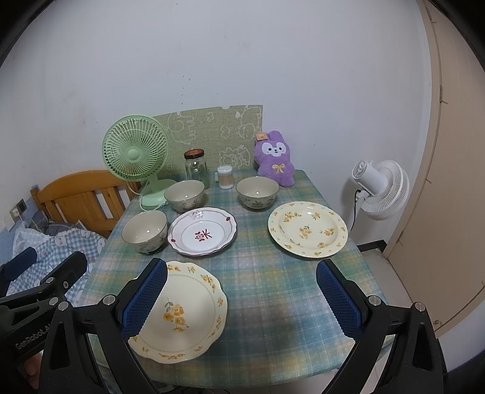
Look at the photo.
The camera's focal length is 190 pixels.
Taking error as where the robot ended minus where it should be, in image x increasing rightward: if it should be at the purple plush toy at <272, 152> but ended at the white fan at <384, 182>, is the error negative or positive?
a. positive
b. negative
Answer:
a. positive
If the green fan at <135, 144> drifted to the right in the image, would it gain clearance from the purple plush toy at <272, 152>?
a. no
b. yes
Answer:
a. no
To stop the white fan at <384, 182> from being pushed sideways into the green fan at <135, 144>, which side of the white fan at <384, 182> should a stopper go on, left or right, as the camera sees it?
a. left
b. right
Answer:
a. left
